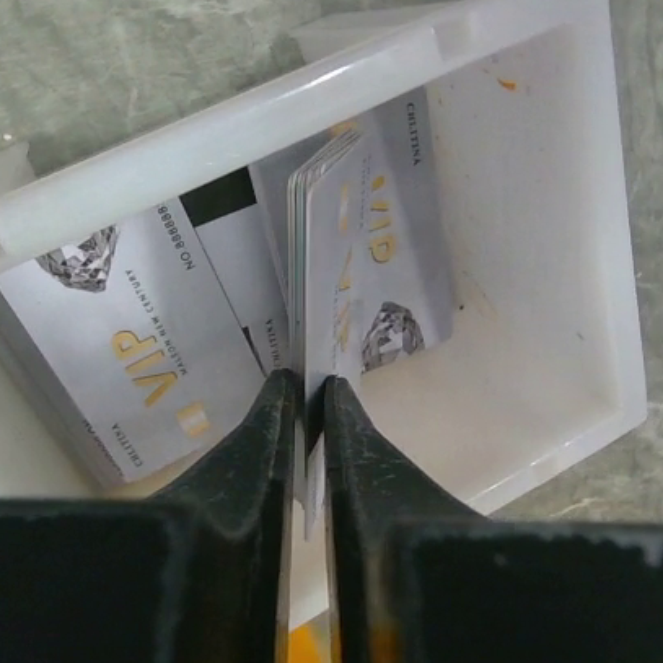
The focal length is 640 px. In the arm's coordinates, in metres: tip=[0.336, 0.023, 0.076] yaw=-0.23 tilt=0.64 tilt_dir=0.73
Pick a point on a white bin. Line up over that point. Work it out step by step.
White bin: at (533, 388)
Where the gripper would land: (248, 306)
Error right in the image ≈ 0.064 m
Error up in the image ≈ -0.013 m
Image right, in the arm's axes = (cos(yaw), sin(yaw)) = (cos(-0.23), sin(-0.23)) = (0.974, -0.228)
Image up, in the arm's axes = (-sin(yaw), cos(yaw)) = (0.228, 0.974)
Move = error right × image right + error up × image up = 0.064 × (0.974, -0.228) + (-0.013) × (0.228, 0.974) = (0.059, -0.027) m
Goal = tip + move = (0.336, 0.023) + (0.059, -0.027) = (0.395, -0.004) m
Length of the move = √(0.059² + (-0.027)²) = 0.065 m
Already lined up (within 0.02 m)? 0.065 ≥ 0.02, so no
